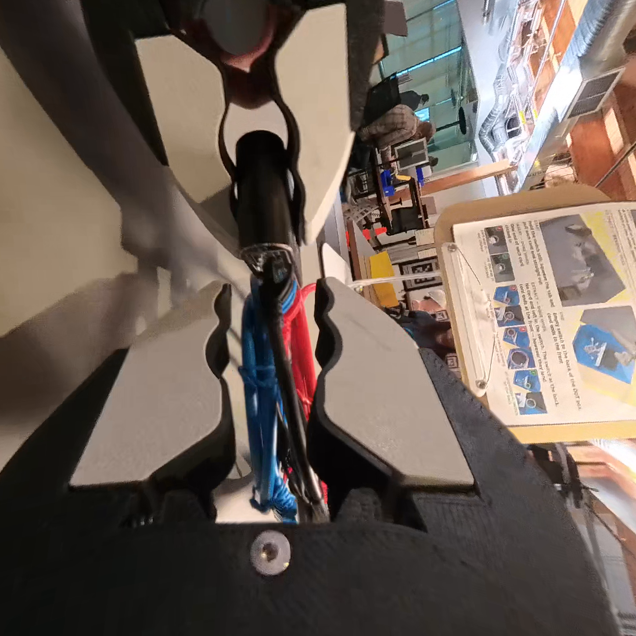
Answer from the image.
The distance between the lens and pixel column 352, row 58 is 12.5cm.
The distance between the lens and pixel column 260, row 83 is 16.3cm.
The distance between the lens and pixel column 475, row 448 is 7.3cm.
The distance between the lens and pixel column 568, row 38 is 480.9cm.
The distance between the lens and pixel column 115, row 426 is 6.9cm.
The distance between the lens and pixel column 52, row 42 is 13.1cm.
